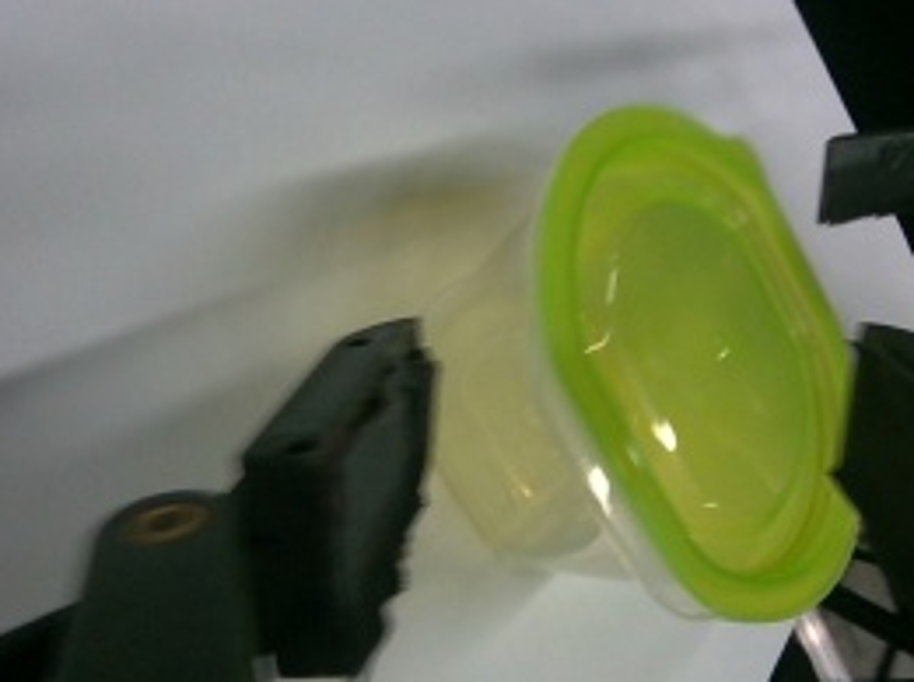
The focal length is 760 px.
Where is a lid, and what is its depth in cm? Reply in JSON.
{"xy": [698, 351], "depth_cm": 15.2}
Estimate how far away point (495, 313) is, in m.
0.192
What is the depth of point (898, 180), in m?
0.221
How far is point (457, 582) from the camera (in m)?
0.164
